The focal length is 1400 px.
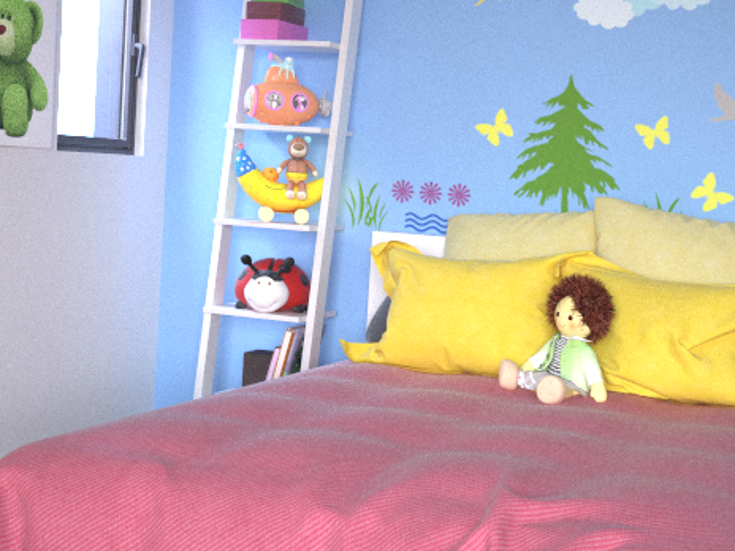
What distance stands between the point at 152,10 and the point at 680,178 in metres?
1.84

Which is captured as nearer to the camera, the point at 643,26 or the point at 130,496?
the point at 130,496

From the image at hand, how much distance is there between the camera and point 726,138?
4152 millimetres

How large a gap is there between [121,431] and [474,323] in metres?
1.23

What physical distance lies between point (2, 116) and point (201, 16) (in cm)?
103

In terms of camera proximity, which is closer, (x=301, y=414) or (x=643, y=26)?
(x=301, y=414)

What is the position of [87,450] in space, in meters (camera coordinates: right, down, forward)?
(-0.54, 0.34, 2.70)

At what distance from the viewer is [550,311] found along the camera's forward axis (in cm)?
360

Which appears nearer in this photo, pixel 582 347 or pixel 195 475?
pixel 195 475

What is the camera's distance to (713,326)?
351cm

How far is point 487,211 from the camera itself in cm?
444

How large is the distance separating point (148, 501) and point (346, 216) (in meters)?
2.21

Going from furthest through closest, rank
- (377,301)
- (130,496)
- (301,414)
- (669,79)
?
(377,301) → (669,79) → (301,414) → (130,496)

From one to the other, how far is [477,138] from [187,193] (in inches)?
41.9

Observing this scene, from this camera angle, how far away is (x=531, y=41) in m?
4.36

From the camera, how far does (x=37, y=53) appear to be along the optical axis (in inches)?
162

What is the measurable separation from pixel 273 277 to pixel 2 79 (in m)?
1.00

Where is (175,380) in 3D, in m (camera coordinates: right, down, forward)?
(-0.67, 0.37, 4.91)

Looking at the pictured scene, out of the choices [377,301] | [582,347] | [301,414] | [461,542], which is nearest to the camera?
[461,542]

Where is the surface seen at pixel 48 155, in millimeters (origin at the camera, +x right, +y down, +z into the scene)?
(-964, -361, 4248)

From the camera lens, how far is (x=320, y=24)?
182 inches

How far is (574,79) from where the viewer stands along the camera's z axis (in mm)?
4318

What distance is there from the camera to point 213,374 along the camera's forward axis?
456cm
